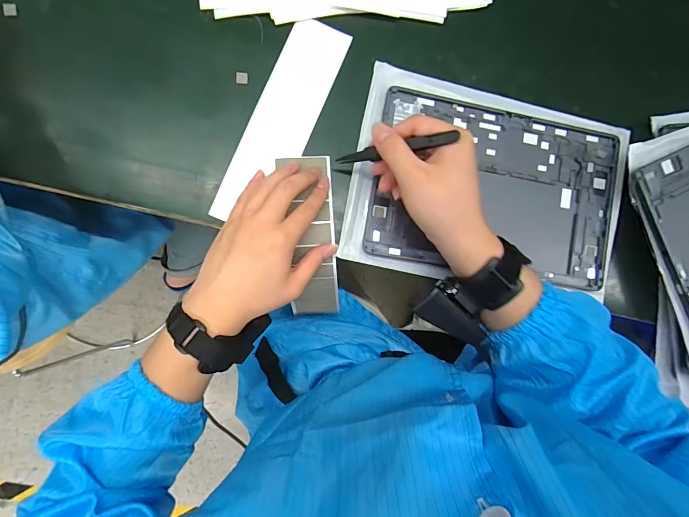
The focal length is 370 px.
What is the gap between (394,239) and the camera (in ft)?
1.190

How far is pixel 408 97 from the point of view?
0.369 m

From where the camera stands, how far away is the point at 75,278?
18.64 inches

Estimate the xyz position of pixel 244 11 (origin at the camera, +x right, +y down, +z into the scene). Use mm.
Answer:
(-96, -238, 353)

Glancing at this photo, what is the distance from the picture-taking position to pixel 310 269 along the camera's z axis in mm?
339

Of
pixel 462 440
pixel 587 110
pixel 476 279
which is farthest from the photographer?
pixel 587 110

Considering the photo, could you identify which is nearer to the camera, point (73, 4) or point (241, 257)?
point (241, 257)

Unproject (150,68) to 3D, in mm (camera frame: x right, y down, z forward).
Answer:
(-184, -181, 349)

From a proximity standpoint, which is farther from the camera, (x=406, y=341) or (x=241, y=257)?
(x=406, y=341)

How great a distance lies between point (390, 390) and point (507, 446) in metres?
0.117

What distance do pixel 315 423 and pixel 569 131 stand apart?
0.389 meters

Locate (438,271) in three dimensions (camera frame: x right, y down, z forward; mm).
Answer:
(92, 13, 361)

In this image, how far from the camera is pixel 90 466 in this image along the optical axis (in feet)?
0.933

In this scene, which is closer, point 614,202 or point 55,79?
point 55,79

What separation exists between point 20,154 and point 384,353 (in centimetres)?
41.6

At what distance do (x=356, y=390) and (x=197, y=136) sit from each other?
0.905 ft

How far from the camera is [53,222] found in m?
0.446

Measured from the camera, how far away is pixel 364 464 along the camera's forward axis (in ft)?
0.700

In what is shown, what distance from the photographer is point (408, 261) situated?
36.2 cm

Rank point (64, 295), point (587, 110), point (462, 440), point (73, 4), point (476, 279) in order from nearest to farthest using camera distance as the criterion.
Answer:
point (462, 440) < point (476, 279) < point (73, 4) < point (587, 110) < point (64, 295)

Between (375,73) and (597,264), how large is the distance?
1.003 ft

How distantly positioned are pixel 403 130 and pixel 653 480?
277 millimetres

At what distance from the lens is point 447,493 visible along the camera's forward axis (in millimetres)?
195
